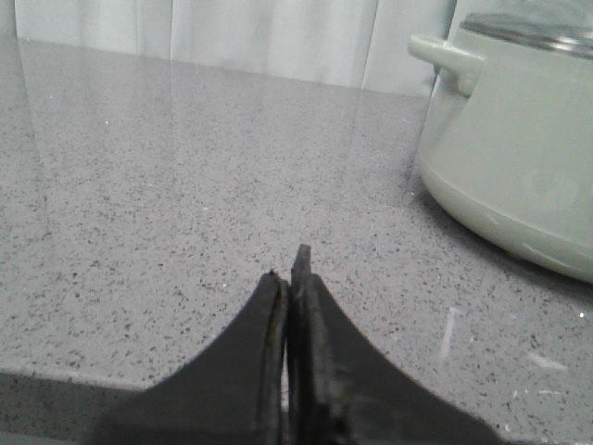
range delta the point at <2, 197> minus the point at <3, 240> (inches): 1.6
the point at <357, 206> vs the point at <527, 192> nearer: point at <527, 192>
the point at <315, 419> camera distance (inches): 2.7
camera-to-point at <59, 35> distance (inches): 29.9
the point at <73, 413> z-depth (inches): 7.3
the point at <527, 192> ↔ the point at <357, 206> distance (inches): 4.9
